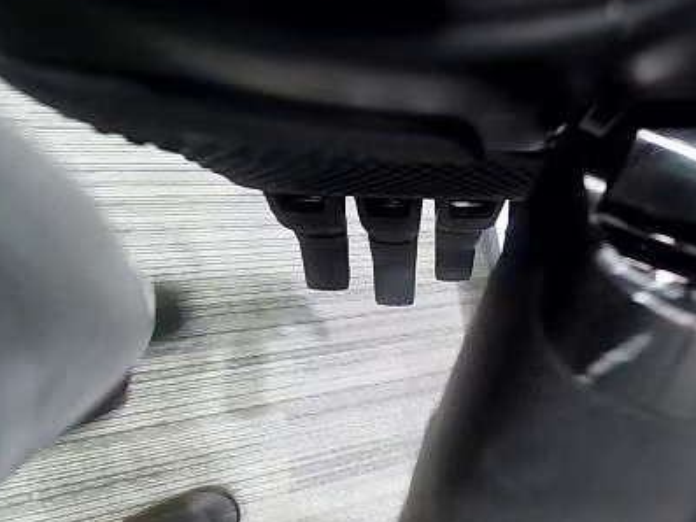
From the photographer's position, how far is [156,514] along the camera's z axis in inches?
22.69

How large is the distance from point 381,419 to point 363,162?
0.609m

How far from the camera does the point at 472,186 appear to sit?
2.97 inches

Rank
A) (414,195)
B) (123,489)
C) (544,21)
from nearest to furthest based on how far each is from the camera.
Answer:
1. (544,21)
2. (414,195)
3. (123,489)

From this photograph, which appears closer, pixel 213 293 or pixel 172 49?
pixel 172 49

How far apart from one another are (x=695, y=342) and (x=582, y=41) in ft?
0.100

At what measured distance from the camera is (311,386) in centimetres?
63.5

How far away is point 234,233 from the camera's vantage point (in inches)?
25.56

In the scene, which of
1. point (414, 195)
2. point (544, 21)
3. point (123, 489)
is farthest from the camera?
point (123, 489)

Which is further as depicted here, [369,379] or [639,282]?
[369,379]

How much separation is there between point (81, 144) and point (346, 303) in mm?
324

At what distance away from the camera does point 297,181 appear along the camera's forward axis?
8.5 centimetres

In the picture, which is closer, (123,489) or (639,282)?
(639,282)

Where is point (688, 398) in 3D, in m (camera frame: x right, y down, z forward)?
(0.035, 0.014, 0.049)

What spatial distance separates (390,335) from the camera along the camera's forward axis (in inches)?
26.15

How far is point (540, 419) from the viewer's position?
0.184 ft

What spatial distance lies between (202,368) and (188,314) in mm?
62

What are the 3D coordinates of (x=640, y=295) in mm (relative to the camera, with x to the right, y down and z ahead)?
(28, 3, 47)

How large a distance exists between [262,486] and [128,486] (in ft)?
0.428

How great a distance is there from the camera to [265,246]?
0.654 m

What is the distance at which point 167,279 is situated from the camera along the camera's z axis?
0.628 m

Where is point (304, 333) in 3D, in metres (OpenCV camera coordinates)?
(-0.051, 0.088, 0.644)

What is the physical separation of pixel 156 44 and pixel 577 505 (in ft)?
0.216
